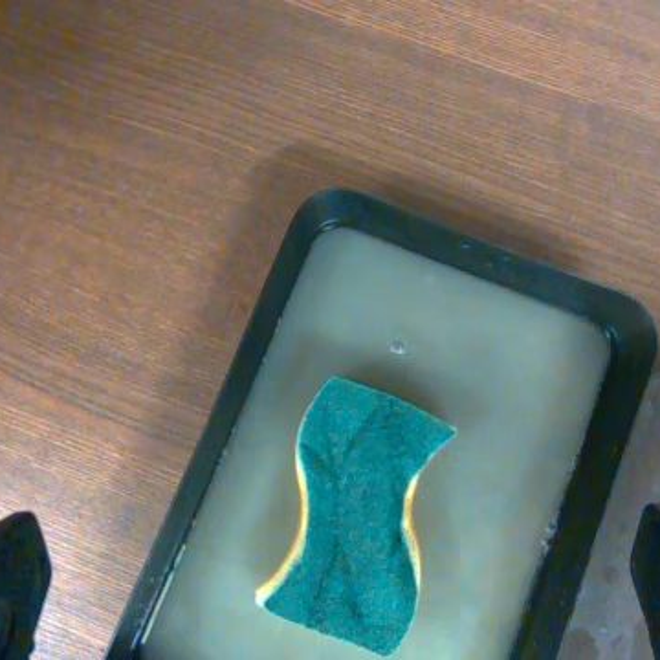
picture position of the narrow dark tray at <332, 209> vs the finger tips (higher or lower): higher
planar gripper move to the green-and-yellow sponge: 0.1 cm right, 15.4 cm down
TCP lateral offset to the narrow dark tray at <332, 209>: 0.6 cm left
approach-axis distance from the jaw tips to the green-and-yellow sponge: 12.5 cm
